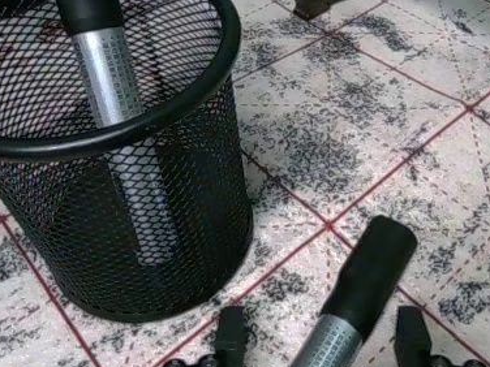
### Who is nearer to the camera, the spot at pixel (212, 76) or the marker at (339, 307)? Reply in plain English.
Between the spot at pixel (212, 76) and the marker at (339, 307), the lens is nearest to the spot at pixel (212, 76).

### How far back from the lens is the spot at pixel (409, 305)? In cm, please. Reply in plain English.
The spot at pixel (409, 305) lies at roughly 18.6 cm from the camera.

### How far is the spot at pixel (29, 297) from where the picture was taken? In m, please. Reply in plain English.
The z-distance from the camera to the spot at pixel (29, 297) is 0.204 m.

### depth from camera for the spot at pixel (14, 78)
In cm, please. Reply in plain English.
In this image, the depth of the spot at pixel (14, 78) is roughly 18.7 cm.

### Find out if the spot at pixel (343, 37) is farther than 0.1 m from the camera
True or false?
True

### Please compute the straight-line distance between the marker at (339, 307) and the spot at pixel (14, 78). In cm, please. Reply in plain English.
The estimated distance from the spot at pixel (14, 78) to the marker at (339, 307) is 13.8 cm.

